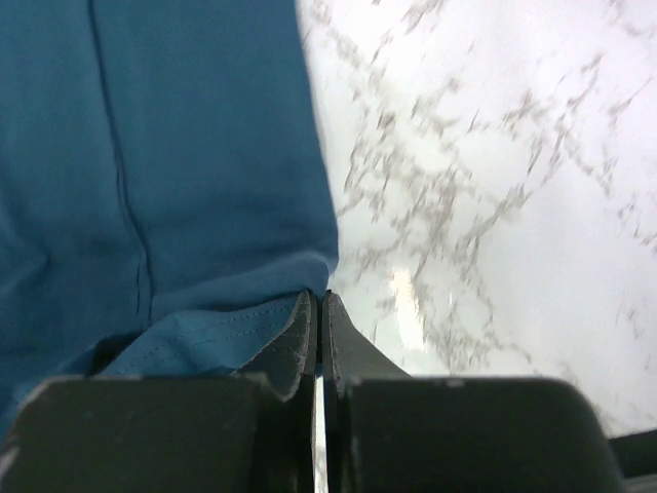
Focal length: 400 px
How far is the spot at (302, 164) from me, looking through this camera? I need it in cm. 25.7 cm.
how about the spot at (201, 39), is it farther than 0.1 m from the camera Yes
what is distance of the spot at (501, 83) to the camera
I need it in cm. I'd estimate 26.0 cm.
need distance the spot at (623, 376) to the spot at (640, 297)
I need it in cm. The distance is about 5.1 cm.
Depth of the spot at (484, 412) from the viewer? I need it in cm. Roughly 3.2 cm.
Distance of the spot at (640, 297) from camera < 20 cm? No
